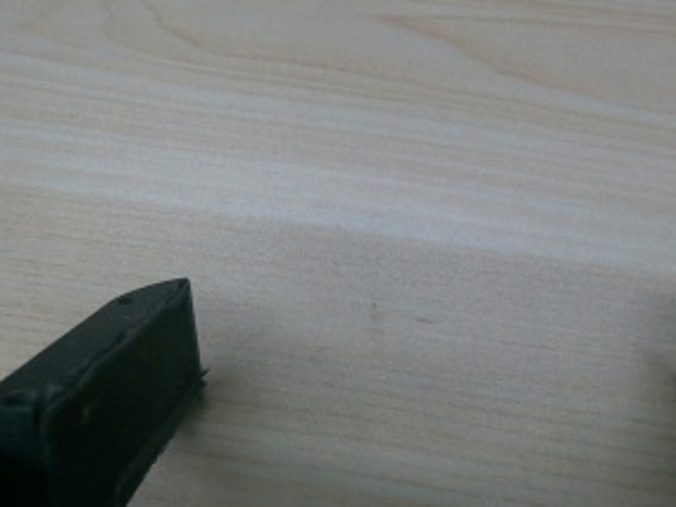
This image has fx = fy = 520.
Query: What distance is the spot at [462, 446] from the camera at in cm?
Result: about 11.2 centimetres
Query: Distance of the spot at [243, 151] from the lens in cm?
Result: about 15.2 centimetres
Query: Tell me how far into the scene the spot at [320, 196] sits, measured from the camera. I need it in cm.
Result: about 14.3 centimetres
Query: Does the spot at [232, 389] appear deeper in the image than the spot at [215, 198]?
Result: no
Query: Tell me the distance from the viewpoint to the spot at [560, 243]. I need it in cm.
Result: about 12.9 centimetres
Query: How far back from the lens is the spot at [210, 270] in cm?
Result: about 13.6 centimetres
Query: Q: distance between the spot at [232, 389] and the spot at [560, 243] in cm?
Result: about 8.9 centimetres
